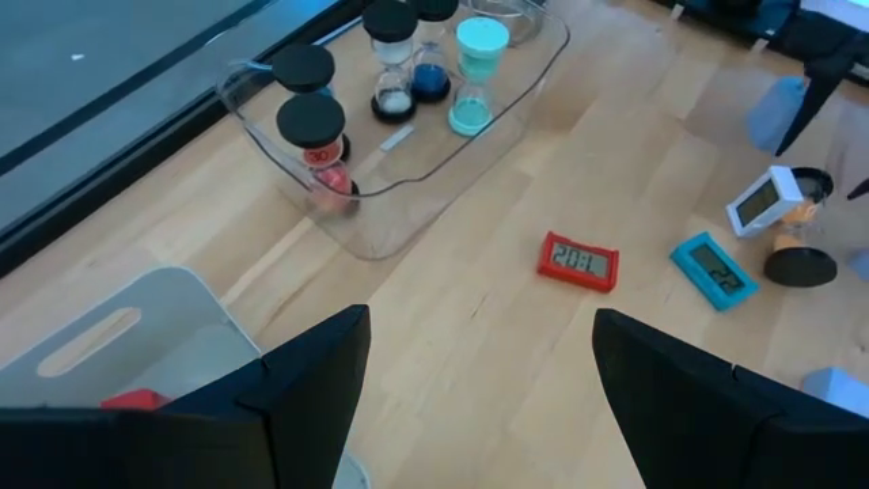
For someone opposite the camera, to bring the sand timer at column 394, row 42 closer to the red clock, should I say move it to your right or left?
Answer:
left
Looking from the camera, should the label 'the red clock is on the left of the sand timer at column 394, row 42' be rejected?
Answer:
yes
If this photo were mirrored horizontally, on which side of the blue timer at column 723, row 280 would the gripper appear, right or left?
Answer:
right
